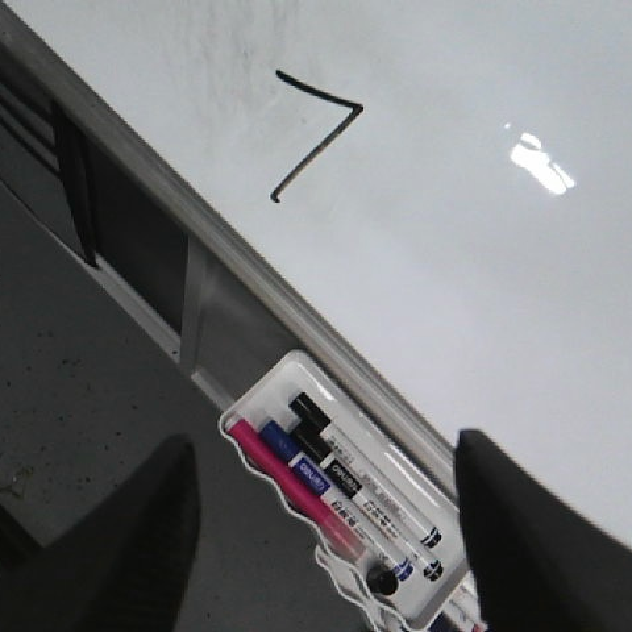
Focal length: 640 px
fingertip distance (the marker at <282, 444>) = 348 mm.
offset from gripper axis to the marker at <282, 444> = Left by 32 mm; down by 184 mm.
